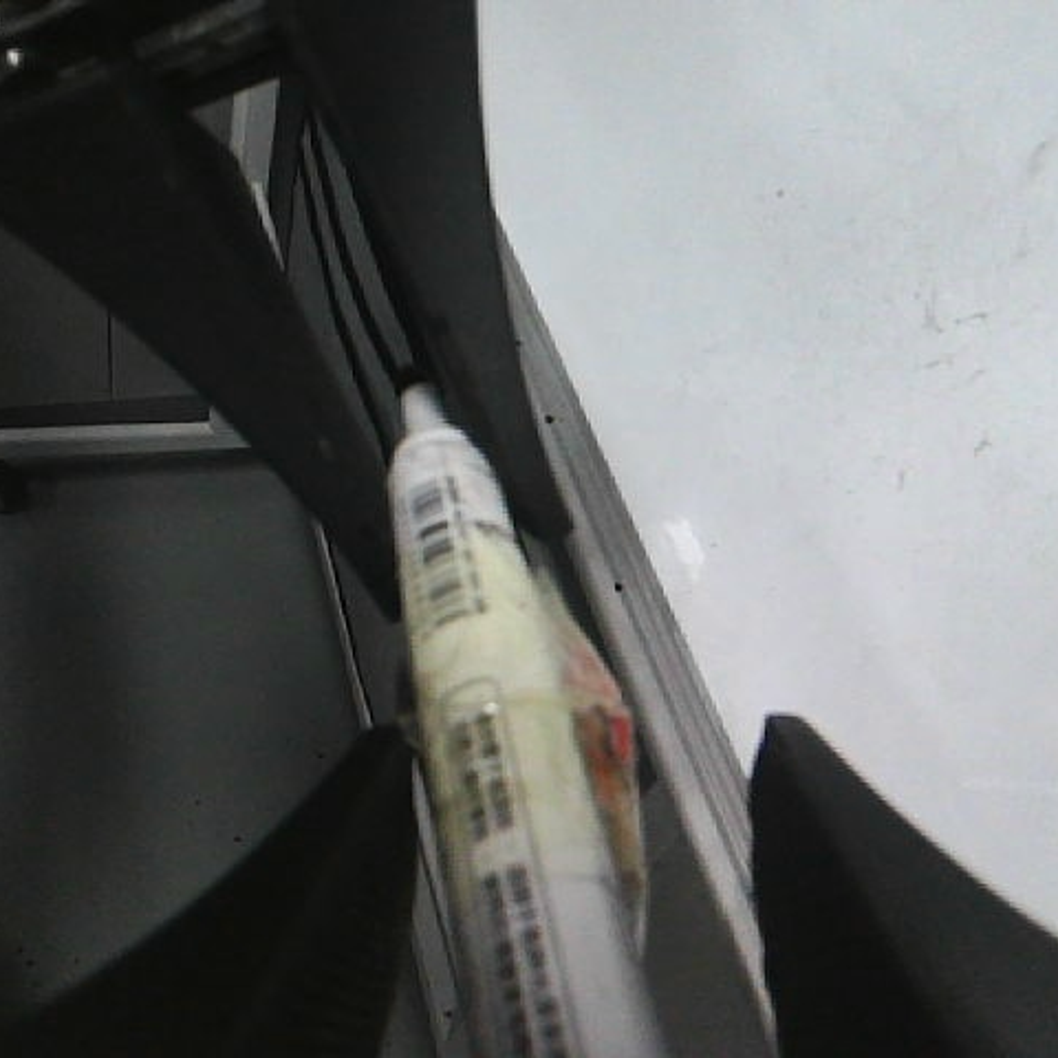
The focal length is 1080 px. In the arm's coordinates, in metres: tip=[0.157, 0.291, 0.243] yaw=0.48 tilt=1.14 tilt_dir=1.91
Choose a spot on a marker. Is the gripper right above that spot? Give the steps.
Marker: at (488, 730)
Spot straight below the gripper: (601, 799)
Gap right in the image ≈ -0.017 m
Gap up in the image ≈ -0.007 m (measured in the arm's xy plane; from this camera angle, the point appears above the landing spot)
Image right, in the arm's axes = (cos(yaw), sin(yaw)) = (cos(0.48), sin(0.48)) = (0.887, 0.462)
Image up, in the arm's axes = (-sin(yaw), cos(yaw)) = (-0.462, 0.887)
Move = gap right × image right + gap up × image up = -0.017 × (0.887, 0.462) + (-0.007) × (-0.462, 0.887) = (-0.012, -0.014) m
New position = tip + move = (0.157, 0.291) + (-0.012, -0.014) = (0.145, 0.277) m
Length of the move = √((-0.012)² + (-0.014)²) = 0.018 m
Lined up (within 0.02 m)? 0.018 < 0.02, so yes
